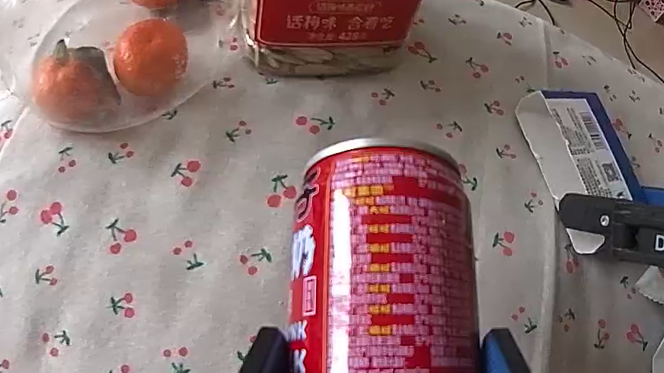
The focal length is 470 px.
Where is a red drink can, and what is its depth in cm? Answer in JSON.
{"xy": [387, 308], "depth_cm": 10.2}
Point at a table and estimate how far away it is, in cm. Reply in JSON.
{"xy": [22, 293], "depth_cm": 15.7}
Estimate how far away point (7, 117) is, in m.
0.184
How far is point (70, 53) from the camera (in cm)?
15.9
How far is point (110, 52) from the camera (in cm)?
17.1
